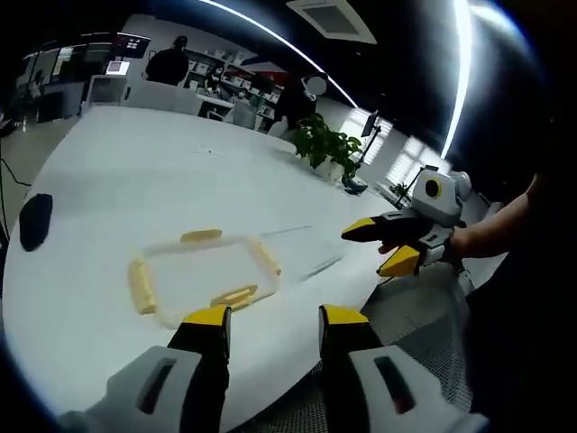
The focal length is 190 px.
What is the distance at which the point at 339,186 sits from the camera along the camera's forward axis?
1011 mm

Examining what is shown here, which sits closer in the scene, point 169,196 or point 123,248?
point 123,248

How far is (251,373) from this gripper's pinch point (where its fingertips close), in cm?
10.8

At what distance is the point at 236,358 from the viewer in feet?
0.49

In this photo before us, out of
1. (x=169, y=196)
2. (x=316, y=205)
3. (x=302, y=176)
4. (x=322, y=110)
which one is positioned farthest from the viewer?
(x=322, y=110)

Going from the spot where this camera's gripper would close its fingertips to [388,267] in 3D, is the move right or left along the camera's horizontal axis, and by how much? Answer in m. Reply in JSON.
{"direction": "right", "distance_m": 0.100}

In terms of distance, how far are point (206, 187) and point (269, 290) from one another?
9.92 inches

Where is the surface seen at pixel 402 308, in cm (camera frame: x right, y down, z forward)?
(22.9, 17.2, 28.7)

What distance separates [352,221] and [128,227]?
0.63 metres

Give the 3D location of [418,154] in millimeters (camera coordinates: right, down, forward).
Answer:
(3945, -1862, 4335)

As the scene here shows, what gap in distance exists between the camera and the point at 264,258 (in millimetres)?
289

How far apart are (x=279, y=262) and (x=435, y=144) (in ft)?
19.98

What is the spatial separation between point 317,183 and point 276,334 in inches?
27.43

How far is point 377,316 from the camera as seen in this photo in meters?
0.29

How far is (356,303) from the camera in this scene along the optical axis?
29.8 centimetres

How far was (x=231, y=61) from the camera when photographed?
3627 mm

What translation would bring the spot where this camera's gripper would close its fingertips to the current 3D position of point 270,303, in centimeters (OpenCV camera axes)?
(-1.4, 5.8, 10.3)

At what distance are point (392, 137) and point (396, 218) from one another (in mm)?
6008

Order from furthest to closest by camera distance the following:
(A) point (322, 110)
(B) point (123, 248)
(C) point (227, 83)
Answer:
(A) point (322, 110) → (C) point (227, 83) → (B) point (123, 248)

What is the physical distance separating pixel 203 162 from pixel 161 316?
1.356 feet

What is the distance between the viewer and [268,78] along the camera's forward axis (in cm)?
429.9

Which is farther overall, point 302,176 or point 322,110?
point 322,110

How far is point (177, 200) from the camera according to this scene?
11.61 inches

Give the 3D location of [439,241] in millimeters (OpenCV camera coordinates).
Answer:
(182, 27, 167)

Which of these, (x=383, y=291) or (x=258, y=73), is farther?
(x=258, y=73)

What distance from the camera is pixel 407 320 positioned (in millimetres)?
251

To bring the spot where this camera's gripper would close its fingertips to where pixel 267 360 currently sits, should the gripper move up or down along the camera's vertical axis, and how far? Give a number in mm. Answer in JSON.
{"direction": "down", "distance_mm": 98}
